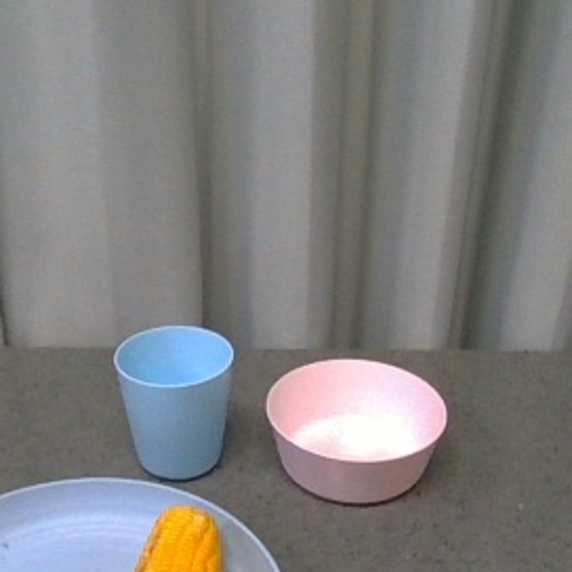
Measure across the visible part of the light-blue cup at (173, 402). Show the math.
Real size ≈ 6.6 cm
Edge pixels: (125, 402), (228, 402)
Apparent size = 228 - 125 = 103 px
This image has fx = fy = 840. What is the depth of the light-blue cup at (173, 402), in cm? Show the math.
Depth = focal length · real size / apparent size = 840 · 6.6 / 103 = 53.8 cm
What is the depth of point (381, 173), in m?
0.679
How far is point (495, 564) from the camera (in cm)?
49.0
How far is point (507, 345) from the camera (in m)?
0.736
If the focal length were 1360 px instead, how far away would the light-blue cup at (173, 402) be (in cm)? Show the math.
Depth = focal length · real size / apparent size = 1360 · 6.6 / 103 = 87.1 cm
